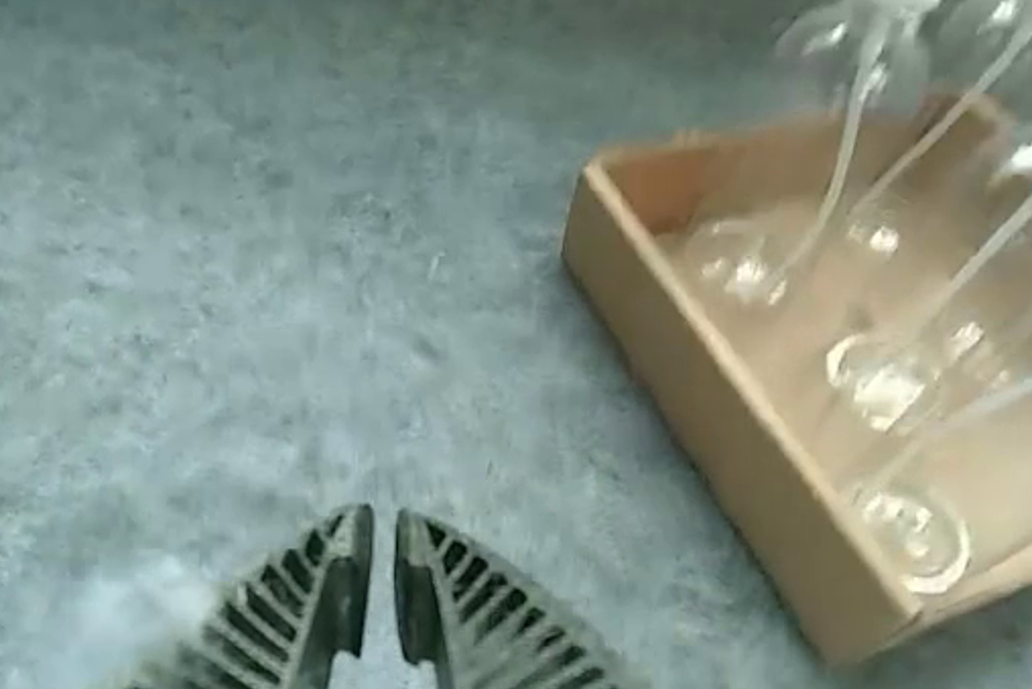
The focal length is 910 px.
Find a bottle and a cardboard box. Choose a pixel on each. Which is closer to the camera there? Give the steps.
Bottle: pixel (854, 57), depth: about 23.3 cm
Cardboard box: pixel (610, 226), depth: about 26.4 cm
Compare the depths: 23.3 < 26.4
Closer: bottle
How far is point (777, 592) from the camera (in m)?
0.240
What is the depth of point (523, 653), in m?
0.099
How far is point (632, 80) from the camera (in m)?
0.364
